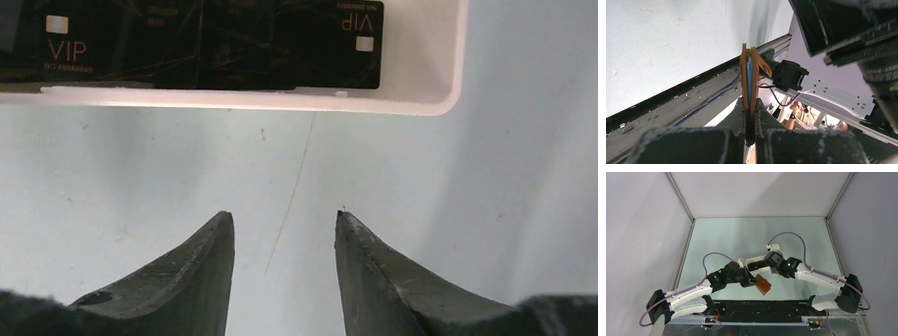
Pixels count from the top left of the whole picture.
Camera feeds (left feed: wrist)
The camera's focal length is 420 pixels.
Which side of the fingers is the white tray at column 446, row 43 on, and how far over?
(A) 8.5 cm to the left
(B) 8.5 cm to the right
Answer: B
How much more must the gripper move forward for its fingers to be level with the white tray at column 446, row 43?
(A) 7.8 cm
(B) 11.2 cm
Answer: B
